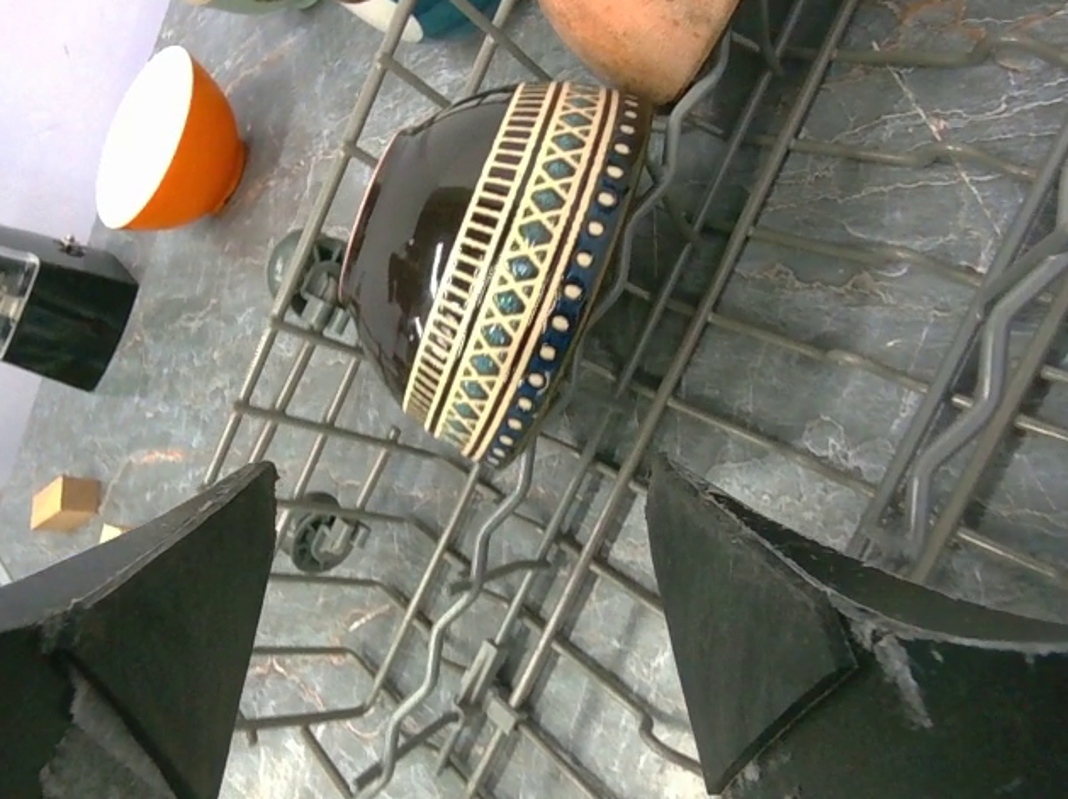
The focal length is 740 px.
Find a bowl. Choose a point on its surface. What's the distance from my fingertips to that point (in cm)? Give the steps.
Where the fingertips would meet: at (460, 477), depth ≈ 15.0 cm
Bowl: at (494, 209), depth ≈ 16.4 cm
Forward = object depth − fingertip depth = 16.4 − 15.0 = 1.4 cm
Right of the fingertips ≈ 0.8 cm
Down from the fingertips ≈ -5.8 cm
Total distance = √(forward² + right² + down²) = √(1.4² + 0.8² + (-5.8)²) = 6.0 cm
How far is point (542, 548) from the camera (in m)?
0.248
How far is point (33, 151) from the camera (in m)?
0.662
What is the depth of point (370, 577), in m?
0.306
